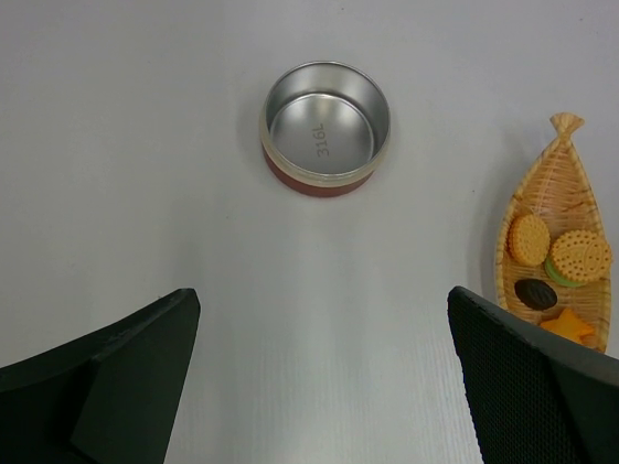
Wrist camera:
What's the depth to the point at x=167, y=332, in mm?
roughly 122mm
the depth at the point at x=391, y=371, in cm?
roughly 37cm
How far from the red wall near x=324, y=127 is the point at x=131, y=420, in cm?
roughly 35cm
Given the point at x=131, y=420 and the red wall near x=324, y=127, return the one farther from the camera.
the red wall near x=324, y=127
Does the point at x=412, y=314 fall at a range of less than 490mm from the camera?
yes
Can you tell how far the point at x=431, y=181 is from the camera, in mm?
roughly 416mm
